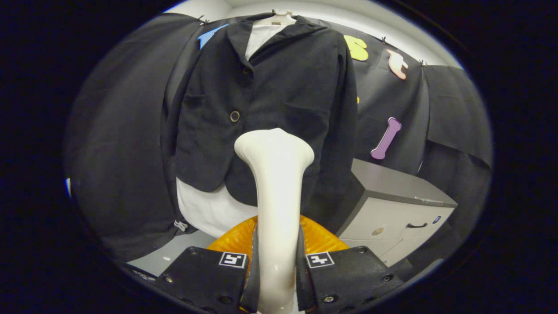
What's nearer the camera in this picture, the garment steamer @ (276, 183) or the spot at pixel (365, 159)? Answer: The garment steamer @ (276, 183)
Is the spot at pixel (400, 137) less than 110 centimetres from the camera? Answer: Yes
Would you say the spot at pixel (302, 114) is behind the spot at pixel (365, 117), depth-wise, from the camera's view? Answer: No
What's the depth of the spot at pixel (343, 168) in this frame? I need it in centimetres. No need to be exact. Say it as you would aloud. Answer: Twenty-nine centimetres
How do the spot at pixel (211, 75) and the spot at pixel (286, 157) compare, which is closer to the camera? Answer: The spot at pixel (286, 157)
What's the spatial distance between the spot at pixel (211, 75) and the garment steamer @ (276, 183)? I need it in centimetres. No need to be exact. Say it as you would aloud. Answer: Thirty-three centimetres
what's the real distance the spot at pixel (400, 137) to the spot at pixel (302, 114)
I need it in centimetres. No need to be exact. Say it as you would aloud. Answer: Eighty centimetres
